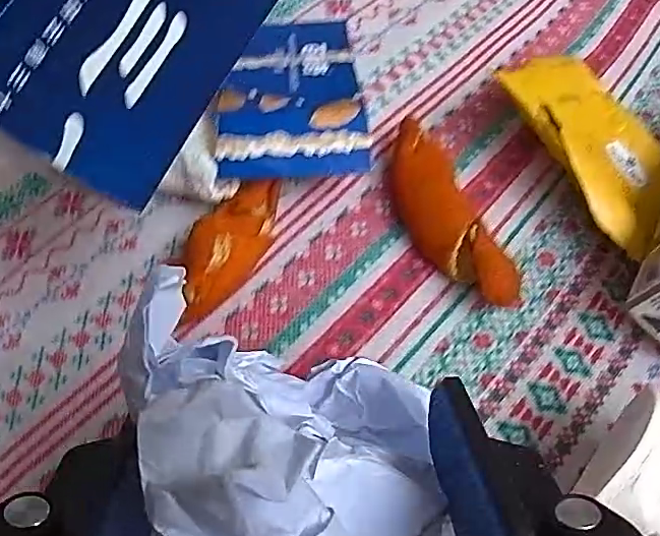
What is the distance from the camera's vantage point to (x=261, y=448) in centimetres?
9.0

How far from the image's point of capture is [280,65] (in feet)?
0.824

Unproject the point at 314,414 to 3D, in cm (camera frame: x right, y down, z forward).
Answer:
(-0.3, 2.6, 11.0)

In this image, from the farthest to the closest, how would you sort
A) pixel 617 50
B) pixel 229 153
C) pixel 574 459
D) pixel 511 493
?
pixel 617 50 > pixel 229 153 > pixel 574 459 > pixel 511 493

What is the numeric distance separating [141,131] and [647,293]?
162 mm

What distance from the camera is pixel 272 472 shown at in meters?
0.088

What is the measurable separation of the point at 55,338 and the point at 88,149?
0.410 ft

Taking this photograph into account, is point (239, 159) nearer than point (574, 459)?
No

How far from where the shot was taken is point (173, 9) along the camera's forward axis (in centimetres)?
11.9

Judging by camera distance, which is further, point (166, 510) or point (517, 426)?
point (517, 426)

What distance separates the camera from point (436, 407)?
4.19 inches

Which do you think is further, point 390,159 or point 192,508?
point 390,159

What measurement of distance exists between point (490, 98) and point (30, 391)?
232 mm

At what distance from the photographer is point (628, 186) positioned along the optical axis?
0.776 ft

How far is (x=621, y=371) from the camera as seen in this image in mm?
207

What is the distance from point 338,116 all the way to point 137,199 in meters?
0.110

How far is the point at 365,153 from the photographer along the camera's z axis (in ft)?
0.731

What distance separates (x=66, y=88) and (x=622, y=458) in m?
0.156

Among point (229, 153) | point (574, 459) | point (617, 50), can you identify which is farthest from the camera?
point (617, 50)

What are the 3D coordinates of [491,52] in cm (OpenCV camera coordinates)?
(8.2, -10.7, 29.3)

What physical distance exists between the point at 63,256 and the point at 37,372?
0.050 m

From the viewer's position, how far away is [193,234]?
219mm

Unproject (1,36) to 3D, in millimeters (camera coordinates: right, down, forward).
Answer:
(-56, -39, 91)
